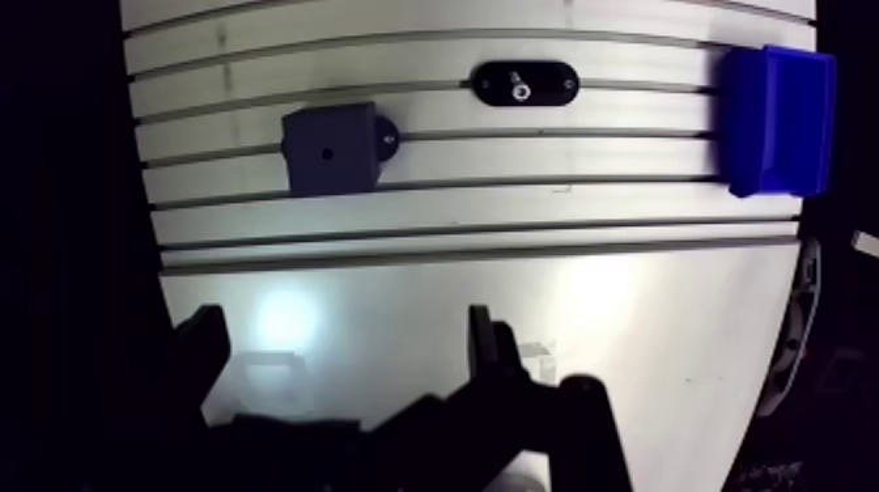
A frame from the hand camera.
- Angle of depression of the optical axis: 71 degrees
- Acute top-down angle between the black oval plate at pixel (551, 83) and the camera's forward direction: 90 degrees
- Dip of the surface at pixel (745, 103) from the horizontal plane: 88 degrees
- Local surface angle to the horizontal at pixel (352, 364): 0 degrees
